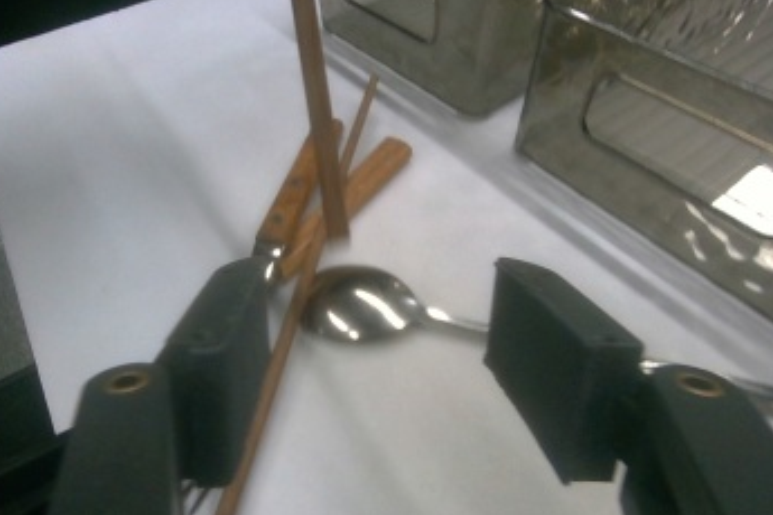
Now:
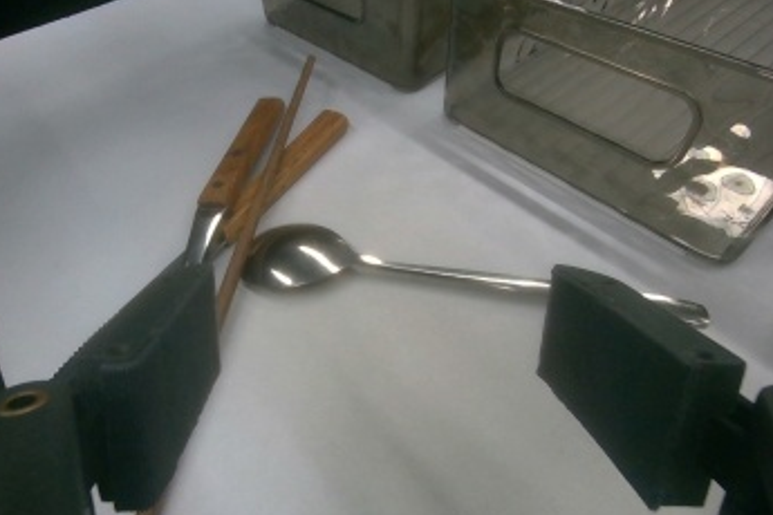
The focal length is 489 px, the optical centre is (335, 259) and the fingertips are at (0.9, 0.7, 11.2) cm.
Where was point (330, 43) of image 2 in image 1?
[392, 59]
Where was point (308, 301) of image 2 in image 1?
[369, 355]
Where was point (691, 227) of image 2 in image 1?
out of view
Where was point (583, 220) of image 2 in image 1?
[668, 284]
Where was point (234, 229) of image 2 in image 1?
[293, 265]
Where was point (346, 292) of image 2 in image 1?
[410, 348]
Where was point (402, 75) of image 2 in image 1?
[469, 101]
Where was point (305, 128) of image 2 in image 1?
[367, 156]
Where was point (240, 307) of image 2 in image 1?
[298, 356]
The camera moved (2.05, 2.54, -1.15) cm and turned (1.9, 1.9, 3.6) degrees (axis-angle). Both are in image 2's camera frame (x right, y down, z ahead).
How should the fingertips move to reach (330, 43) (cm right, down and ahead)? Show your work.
In image 1: (392, 59)
Lens distortion: small
With the camera's turn undone = (392, 59) rotated by (-1.9, -1.9, -3.6) degrees = (363, 76)
Parallax in x = 363 - 330 = 33 px
Pixels from centre = 363 - 335 = 28 px
Depth = (focal length × move right - pixels from centre × move ahead) / parallax = (489 × 2.05 - 28 × (-1.15)) / 33 = (1002.45 - (-32.2)) / 33 = 1034.65 / 33 = 31.4 cm
Right of the camera = (x - centre x) × depth / focal length = (330 - 335) × 31.4 / 489 = -0.3 cm
Down from the camera = (y - centre y) × depth / focal length = (43 - 259) × 31.4 / 489 = -13.9 cm
Offset = (right, down, depth) - fingertips = (-0.3, -13.9, 31.4) - (0.9, 0.7, 11.2) = (-1.2, -14.6, 20.2) cm
Between the fingers? no
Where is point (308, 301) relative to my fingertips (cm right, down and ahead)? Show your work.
In image 1: (369, 355)
Lens distortion: small
With the camera's turn undone = (369, 355) rotated by (-1.9, -1.9, -3.6) degrees = (359, 370)
Parallax in y = 370 - 301 = 69 px
Pixels from centre = 370 - 259 = 111 px
Depth = (focal length × move down - pixels from centre × move ahead) / parallax = (489 × 2.54 - 111 × (-1.15)) / 69 = (1242.06 - (-127.65)) / 69 = 1369.71 / 69 = 19.9 cm
Right of the camera = (x - centre x) × depth / focal length = (308 - 335) × 19.9 / 489 = -1.1 cm
Down from the camera = (y - centre y) × depth / focal length = (301 - 259) × 19.9 / 489 = 1.7 cm
Offset = (right, down, depth) - fingertips = (-1.1, 1.7, 19.9) - (0.9, 0.7, 11.2) = (-2.0, 1.0, 8.7) cm
Between the fingers? no
